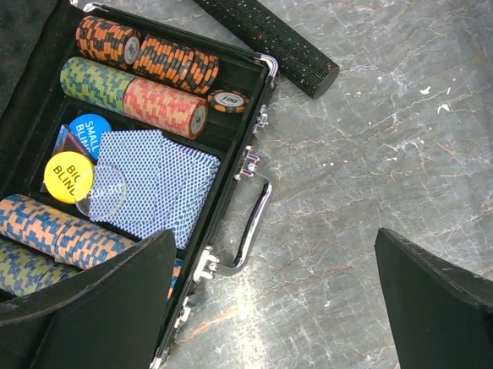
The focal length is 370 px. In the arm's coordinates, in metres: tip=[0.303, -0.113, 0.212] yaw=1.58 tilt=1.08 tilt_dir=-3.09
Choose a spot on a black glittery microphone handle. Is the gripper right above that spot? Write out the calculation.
Black glittery microphone handle: pixel (235, 8)
Where the gripper would land: (294, 255)
Error right in the image ~ -0.052 m
Error up in the image ~ 0.231 m
Image right, in the arm's axes = (cos(yaw), sin(yaw)) = (cos(1.58), sin(1.58)) = (-0.009, 1.000)
Image up, in the arm's axes = (-sin(yaw), cos(yaw)) = (-1.000, -0.009)
Move = error right * image right + error up * image up = -0.052 * (-0.009, 1.000) + 0.231 * (-1.000, -0.009) = (-0.231, -0.054) m
Goal = tip + move = (0.303, -0.113) + (-0.231, -0.054) = (0.072, -0.167) m
Distance to move = sqrt((-0.231)**2 + (-0.054)**2) = 0.237 m
Lined up (within 0.02 m)? 0.237 >= 0.02, so no
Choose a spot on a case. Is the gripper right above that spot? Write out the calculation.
Case: pixel (6, 175)
Where the gripper would land: (294, 255)
Error right in the image ~ -0.262 m
Error up in the image ~ 0.072 m
Image right, in the arm's axes = (cos(yaw), sin(yaw)) = (cos(1.58), sin(1.58)) = (-0.009, 1.000)
Image up, in the arm's axes = (-sin(yaw), cos(yaw)) = (-1.000, -0.009)
Move = error right * image right + error up * image up = -0.262 * (-0.009, 1.000) + 0.072 * (-1.000, -0.009) = (-0.070, -0.263) m
Goal = tip + move = (0.303, -0.113) + (-0.070, -0.263) = (0.233, -0.376) m
Distance to move = sqrt((-0.070)**2 + (-0.263)**2) = 0.272 m
Lined up (within 0.02 m)? 0.272 >= 0.02, so no
